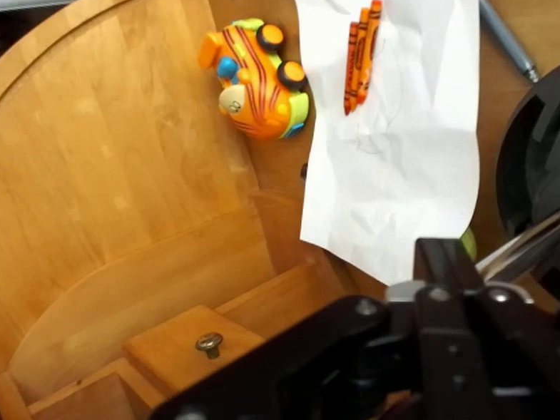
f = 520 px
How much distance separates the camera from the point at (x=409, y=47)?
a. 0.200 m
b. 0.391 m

b

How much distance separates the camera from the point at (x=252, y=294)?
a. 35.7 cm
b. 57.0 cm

b

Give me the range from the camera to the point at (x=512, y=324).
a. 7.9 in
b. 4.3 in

b

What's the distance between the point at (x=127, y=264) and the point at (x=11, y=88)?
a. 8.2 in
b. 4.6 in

a

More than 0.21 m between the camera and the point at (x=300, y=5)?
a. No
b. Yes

b

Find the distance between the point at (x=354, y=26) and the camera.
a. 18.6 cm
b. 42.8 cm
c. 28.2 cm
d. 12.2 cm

b

